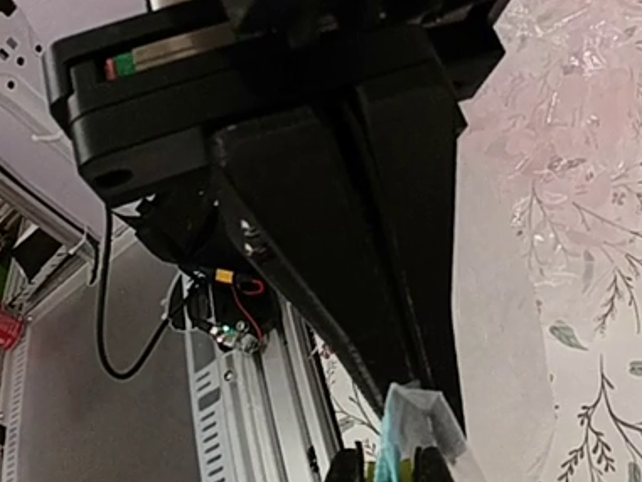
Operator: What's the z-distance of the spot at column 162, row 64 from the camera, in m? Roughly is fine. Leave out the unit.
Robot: 0.10
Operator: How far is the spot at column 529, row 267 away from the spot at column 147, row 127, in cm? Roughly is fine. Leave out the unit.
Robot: 35
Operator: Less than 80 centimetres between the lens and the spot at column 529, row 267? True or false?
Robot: True
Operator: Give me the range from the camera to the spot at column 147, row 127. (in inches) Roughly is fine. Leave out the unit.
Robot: 4
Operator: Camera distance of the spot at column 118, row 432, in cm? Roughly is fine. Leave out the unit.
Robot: 57
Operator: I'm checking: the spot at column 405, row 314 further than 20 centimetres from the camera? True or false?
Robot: False
